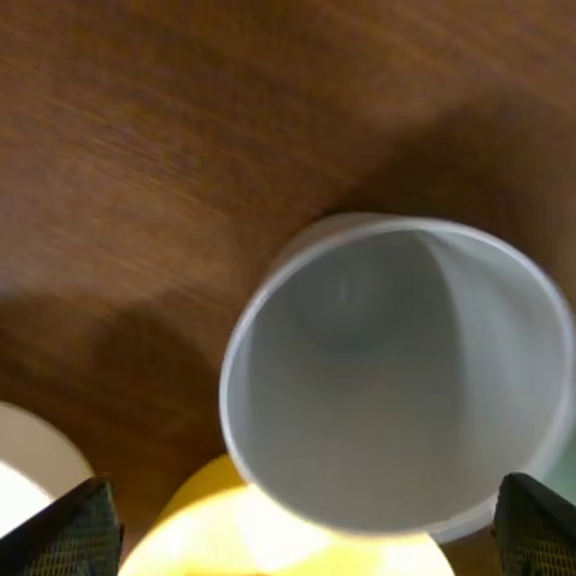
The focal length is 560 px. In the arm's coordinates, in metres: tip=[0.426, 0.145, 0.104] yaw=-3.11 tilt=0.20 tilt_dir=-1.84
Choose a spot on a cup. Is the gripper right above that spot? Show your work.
Cup: pixel (404, 361)
Where the gripper would land: (292, 325)
Error right in the image ≈ 0.037 m
Error up in the image ≈ -0.008 m
Image right, in the arm's axes = (cos(yaw), sin(yaw)) = (cos(-3.11), sin(-3.11)) = (-1.000, -0.032)
Image up, in the arm's axes = (-sin(yaw), cos(yaw)) = (0.032, -1.000)
Move = error right × image right + error up × image up = 0.037 × (-1.000, -0.032) + (-0.008) × (0.032, -1.000) = (-0.037, 0.007) m
New position = tip + move = (0.426, 0.145) + (-0.037, 0.007) = (0.389, 0.152) m
Distance to move = √((-0.037)² + 0.007²) = 0.038 m
Lined up (within 0.02 m)? 0.038 ≥ 0.02, so no
